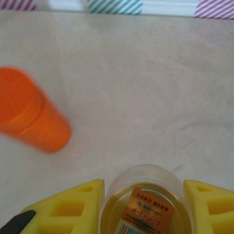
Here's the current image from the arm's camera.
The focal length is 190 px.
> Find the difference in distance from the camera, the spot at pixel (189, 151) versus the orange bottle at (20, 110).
91 mm, approximately.
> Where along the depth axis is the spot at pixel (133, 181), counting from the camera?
83 mm or so.
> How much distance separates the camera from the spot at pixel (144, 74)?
Estimated at 276 mm.
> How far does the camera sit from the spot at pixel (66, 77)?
Looks like 279 mm.
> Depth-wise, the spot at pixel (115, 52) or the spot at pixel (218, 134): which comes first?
The spot at pixel (218, 134).
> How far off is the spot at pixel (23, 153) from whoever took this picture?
Approximately 243 mm.
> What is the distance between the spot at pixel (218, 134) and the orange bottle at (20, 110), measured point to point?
It's about 227 mm.
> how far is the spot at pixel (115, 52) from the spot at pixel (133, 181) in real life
Close to 243 mm.
